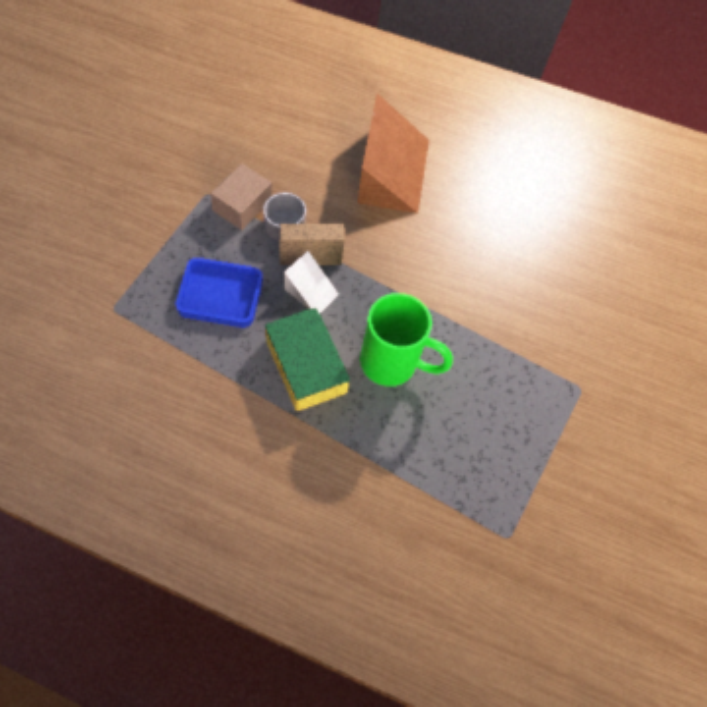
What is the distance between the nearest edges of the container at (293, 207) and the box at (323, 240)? 11mm
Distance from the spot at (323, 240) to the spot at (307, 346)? 140mm
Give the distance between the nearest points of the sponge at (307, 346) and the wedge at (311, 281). 11mm
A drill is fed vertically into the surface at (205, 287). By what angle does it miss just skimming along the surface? 90°
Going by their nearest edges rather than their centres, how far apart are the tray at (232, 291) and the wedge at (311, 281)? 30mm
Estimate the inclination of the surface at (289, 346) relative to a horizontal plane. 1°
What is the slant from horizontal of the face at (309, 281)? 38°
